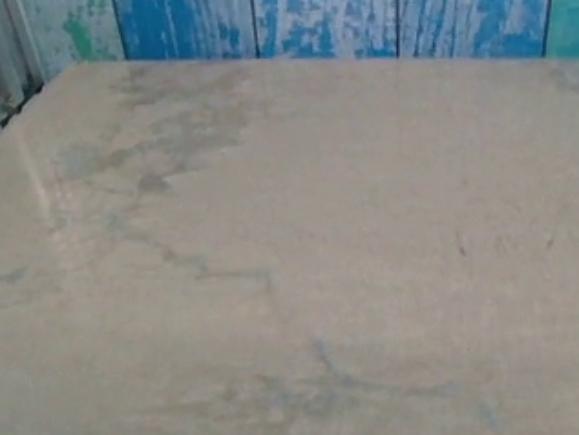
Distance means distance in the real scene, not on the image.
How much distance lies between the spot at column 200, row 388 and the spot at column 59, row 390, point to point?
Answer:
Estimated: 5 cm.
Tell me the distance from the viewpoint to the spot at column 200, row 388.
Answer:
25 cm from the camera.
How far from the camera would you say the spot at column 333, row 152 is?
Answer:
37 cm, roughly.
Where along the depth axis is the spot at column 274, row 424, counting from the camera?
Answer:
23 cm or so.
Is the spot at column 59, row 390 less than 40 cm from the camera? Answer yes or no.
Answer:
yes
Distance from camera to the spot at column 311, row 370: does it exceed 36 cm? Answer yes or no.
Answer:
no
